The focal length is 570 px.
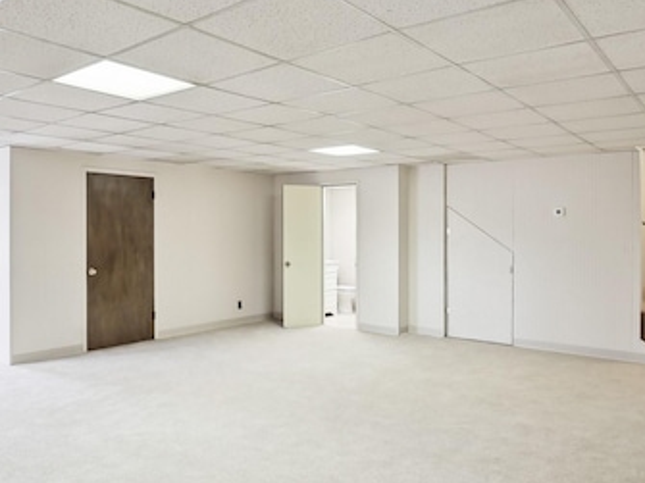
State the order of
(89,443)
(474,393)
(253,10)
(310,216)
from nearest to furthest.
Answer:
(253,10)
(89,443)
(474,393)
(310,216)

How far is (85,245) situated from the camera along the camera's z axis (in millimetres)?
6634

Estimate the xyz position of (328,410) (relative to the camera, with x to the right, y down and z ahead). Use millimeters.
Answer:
(33, 1390, 4651)

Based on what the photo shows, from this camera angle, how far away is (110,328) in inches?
272

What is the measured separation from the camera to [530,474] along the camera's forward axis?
3536mm

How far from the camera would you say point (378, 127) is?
5.03 metres

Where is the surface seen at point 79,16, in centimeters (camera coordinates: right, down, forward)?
(-103, -95, 235)

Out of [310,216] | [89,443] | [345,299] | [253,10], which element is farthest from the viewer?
[345,299]

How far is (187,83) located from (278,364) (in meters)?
3.63

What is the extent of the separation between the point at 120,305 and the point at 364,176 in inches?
151

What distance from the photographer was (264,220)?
30.1ft

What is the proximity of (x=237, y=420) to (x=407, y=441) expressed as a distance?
1290 millimetres

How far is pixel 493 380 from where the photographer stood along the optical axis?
225 inches

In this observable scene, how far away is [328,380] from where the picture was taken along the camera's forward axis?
18.3 feet

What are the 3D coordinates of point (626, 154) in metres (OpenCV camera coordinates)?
(3.37, -0.96, 6.68)

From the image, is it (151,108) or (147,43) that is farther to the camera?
(151,108)

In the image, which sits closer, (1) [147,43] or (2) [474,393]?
(1) [147,43]

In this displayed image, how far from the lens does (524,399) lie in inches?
201

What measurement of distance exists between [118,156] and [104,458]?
4.25 meters

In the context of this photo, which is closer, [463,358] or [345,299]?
[463,358]

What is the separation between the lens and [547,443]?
406 cm

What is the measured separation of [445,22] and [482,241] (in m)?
5.46

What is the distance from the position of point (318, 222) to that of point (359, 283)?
121 centimetres
